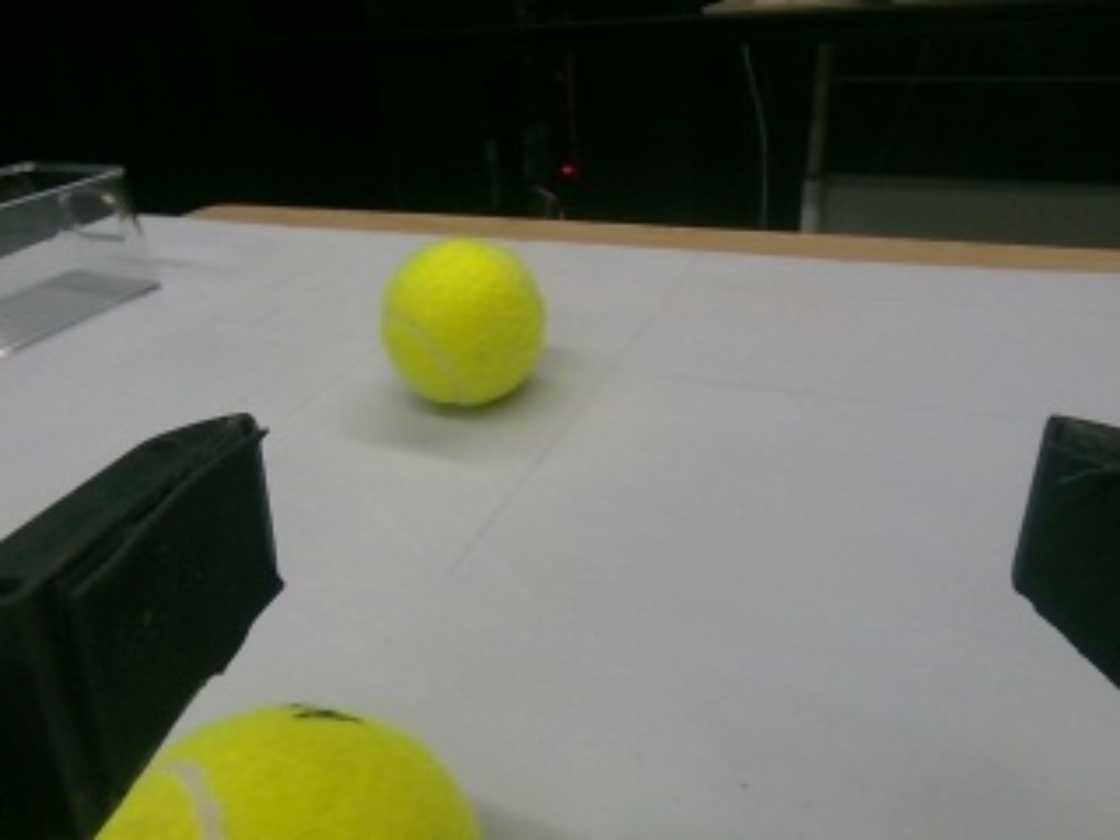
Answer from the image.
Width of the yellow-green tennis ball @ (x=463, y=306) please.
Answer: That'd be about 62 millimetres.
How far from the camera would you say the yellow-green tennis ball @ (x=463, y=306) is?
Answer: Around 279 millimetres.
